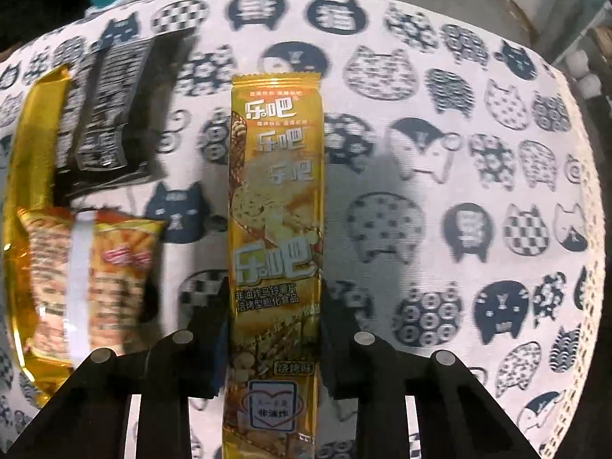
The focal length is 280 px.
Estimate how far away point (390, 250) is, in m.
0.13
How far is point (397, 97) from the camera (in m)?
0.13
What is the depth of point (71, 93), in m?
0.12
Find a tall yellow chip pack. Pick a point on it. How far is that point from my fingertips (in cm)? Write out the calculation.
Where the fingertips would meet: pixel (276, 293), depth ≈ 12.9 cm
Tall yellow chip pack: pixel (276, 180), depth ≈ 10.1 cm
Forward = object depth - fingertip depth = 10.1 - 12.9 = -2.8 cm
Right of the fingertips ≈ 0.0 cm
Down from the fingertips ≈ -5.0 cm
Straight-line distance = sqrt(forward^2 + right^2 + down^2) = sqrt((-2.8)^2 + 0.0^2 + (-5.0)^2) = 5.7 cm
